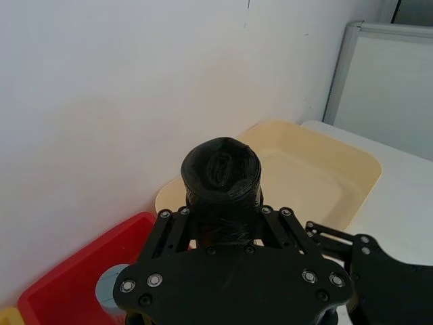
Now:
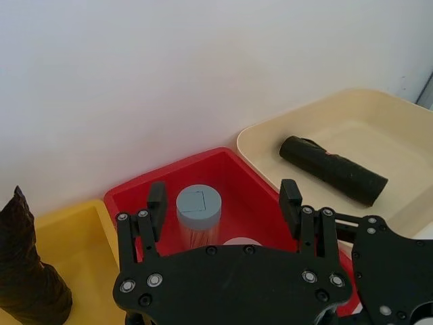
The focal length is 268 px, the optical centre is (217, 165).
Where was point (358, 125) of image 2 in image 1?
[274, 152]
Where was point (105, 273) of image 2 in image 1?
out of view
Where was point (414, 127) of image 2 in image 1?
[318, 149]
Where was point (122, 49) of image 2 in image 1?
[1, 161]
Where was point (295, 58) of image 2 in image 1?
[196, 115]
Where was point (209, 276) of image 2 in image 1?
on the gripper
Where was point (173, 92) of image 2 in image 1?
[74, 180]
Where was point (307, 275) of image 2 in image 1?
on the gripper
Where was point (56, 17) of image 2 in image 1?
out of view
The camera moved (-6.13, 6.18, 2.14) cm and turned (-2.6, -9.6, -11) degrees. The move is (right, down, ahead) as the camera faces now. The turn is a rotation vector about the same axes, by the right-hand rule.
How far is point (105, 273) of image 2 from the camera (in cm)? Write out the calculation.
In image 1: out of view, so can't triangulate
Depth ≈ 31.6 cm
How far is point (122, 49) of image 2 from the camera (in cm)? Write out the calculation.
In image 1: (1, 161)
Lens distortion: small
Corrected for the turn = (1, 161) rotated by (2.6, 9.6, 11) degrees = (71, 117)
Parallax in y = 117 − 49 = 68 px
Pixels from centre = 117 − 165 = -48 px
Depth = (focal length × move down − pixels from centre × move ahead) / parallax = (268 × 6.18 − (-48) × 2.14) / 68 = (1656.24 − (-102.72)) / 68 = 1758.96 / 68 = 25.9 cm
